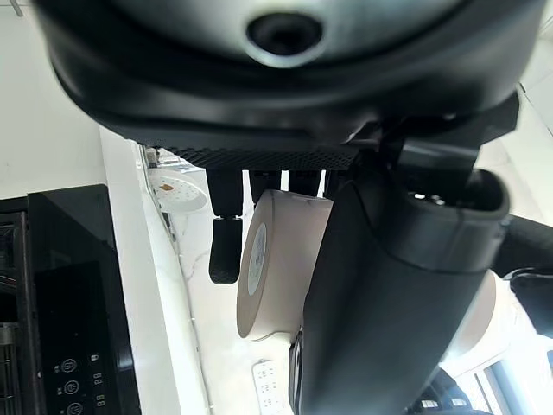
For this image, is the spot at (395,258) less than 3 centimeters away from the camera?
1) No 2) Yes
1) No
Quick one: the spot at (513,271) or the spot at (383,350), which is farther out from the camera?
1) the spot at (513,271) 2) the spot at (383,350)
1) the spot at (513,271)
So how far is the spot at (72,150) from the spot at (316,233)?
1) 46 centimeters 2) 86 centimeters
1) 46 centimeters
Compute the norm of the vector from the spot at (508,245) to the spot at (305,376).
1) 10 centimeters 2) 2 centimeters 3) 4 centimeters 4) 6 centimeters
1) 10 centimeters
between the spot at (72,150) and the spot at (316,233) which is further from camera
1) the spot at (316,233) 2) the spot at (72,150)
2) the spot at (72,150)
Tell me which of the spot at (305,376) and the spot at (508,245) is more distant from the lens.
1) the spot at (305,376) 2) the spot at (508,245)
2) the spot at (508,245)
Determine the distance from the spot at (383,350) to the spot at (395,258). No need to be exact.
3 centimeters
